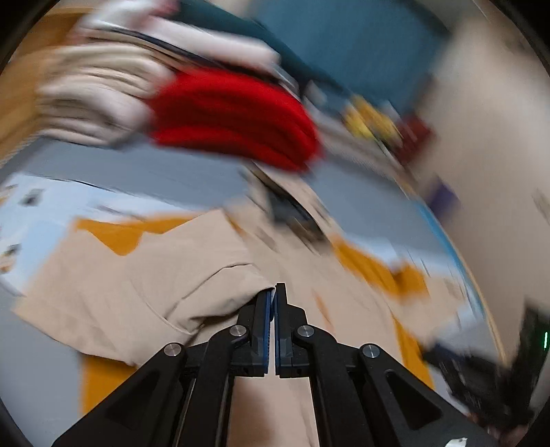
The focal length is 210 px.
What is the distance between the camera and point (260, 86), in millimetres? 503 mm, roughly.
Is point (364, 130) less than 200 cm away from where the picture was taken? Yes
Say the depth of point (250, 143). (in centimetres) Point (250, 143) sits about 61.4 cm away.
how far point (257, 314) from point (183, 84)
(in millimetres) That's roughly 617 mm.
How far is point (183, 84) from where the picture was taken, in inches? About 17.3 in.
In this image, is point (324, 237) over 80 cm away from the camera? No
